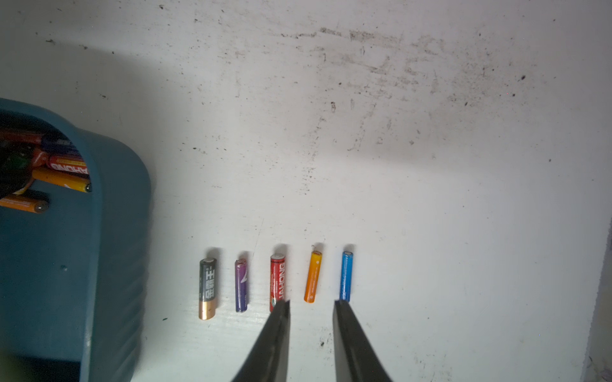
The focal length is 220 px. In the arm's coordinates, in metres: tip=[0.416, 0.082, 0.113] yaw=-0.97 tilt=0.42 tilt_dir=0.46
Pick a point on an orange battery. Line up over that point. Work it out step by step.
Orange battery: at (315, 258)
Spot straight below the gripper: (301, 241)
Offset right in the picture ≈ 0.014 m
Offset up in the picture ≈ -0.012 m
Picture right, in the arm's axes = (cos(yaw), sin(yaw)) = (cos(-0.97), sin(-0.97)) = (0.565, -0.825)
Picture up, in the arm's axes = (-sin(yaw), cos(yaw)) = (0.825, 0.565)
Move = offset right × picture right + offset up × picture up = 0.014 × (0.565, -0.825) + (-0.012) × (0.825, 0.565) = (-0.002, -0.018) m
New position = tip + move = (0.416, 0.082) + (-0.002, -0.018) = (0.414, 0.064) m
Length of the move = √((-0.002)² + (-0.018)²) = 0.018 m
Lined up before moving (within 0.02 m)? 0.018 < 0.02, so yes
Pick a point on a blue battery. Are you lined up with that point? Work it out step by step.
Blue battery: at (347, 255)
Spot straight below the gripper: (301, 241)
Offset right in the picture ≈ 0.044 m
Offset up in the picture ≈ -0.011 m
Picture right, in the arm's axes = (cos(yaw), sin(yaw)) = (cos(-0.97), sin(-0.97)) = (0.565, -0.825)
Picture up, in the arm's axes = (-sin(yaw), cos(yaw)) = (0.825, 0.565)
Move = offset right × picture right + offset up × picture up = 0.044 × (0.565, -0.825) + (-0.011) × (0.825, 0.565) = (0.016, -0.043) m
New position = tip + move = (0.416, 0.082) + (0.016, -0.043) = (0.432, 0.039) m
Length of the move = √(0.016² + (-0.043)²) = 0.046 m
Lined up (within 0.02 m)? 0.046 ≥ 0.02, so no
